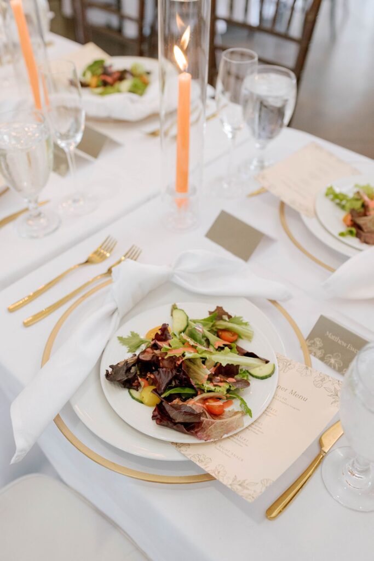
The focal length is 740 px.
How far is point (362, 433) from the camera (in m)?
0.735
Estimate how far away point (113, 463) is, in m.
0.813
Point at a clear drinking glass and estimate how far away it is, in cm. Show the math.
Location: (65, 122)
Opposite edges: (56, 60), (80, 215)
Size in pixels = √((80 − 56)² + (215 − 60)²) = 157 px
Real size ≈ 24.4 cm
Distance from the camera = focal length × real size ÷ size in pixels = 740 × 24.4 ÷ 157 = 115.0 cm
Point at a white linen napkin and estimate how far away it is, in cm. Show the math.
Location: (107, 324)
Opposite edges: (10, 411), (230, 258)
Size in pixels = √((230 − 10)² + (411 − 258)²) = 268 px
Real size ≈ 33.8 cm
Distance from the camera = focal length × real size ÷ size in pixels = 740 × 33.8 ÷ 268 = 93.3 cm
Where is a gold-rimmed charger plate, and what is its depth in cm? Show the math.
Location: (118, 465)
Opposite edges: (55, 423), (308, 360)
Size in pixels = √((308 − 55)² + (423 − 360)²) = 261 px
Real size ≈ 29.1 cm
Distance from the camera = focal length × real size ÷ size in pixels = 740 × 29.1 ÷ 261 = 82.5 cm
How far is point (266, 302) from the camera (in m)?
1.004
